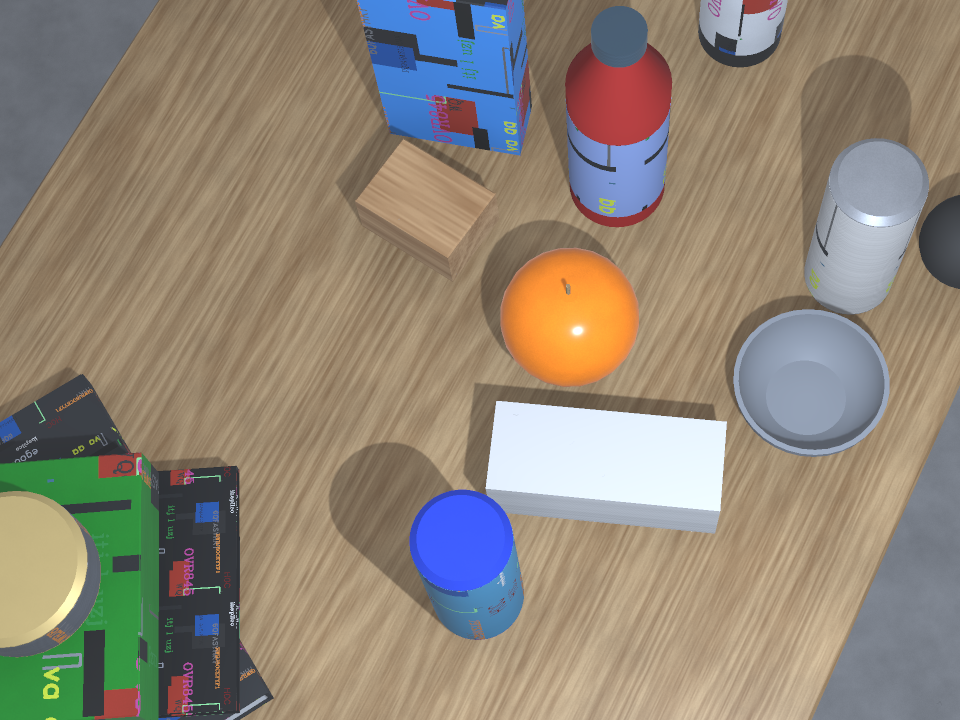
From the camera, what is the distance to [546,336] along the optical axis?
98.2 centimetres

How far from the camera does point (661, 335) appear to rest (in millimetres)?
1049

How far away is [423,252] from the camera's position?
41.57 inches

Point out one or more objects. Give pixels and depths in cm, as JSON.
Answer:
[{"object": "can", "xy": [468, 563], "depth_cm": 87.1}]

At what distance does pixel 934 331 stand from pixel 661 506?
8.34 inches

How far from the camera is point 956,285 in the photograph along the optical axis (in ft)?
3.347

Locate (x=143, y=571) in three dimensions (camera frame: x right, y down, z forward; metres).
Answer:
(-0.185, 0.116, 0.951)

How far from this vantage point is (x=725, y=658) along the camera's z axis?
38.54 inches

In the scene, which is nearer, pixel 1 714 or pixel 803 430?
pixel 1 714

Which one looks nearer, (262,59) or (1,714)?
(1,714)

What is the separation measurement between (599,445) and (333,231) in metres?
0.234

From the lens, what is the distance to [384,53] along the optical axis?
39.82 inches

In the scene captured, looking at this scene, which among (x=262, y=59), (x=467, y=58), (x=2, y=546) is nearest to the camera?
(x=2, y=546)

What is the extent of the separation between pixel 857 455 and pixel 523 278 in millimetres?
223

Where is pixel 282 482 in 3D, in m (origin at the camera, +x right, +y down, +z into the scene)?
(-0.118, 0.073, 1.033)

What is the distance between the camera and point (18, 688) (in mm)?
926

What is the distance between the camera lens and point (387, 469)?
1.032m

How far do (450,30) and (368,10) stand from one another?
1.86 inches
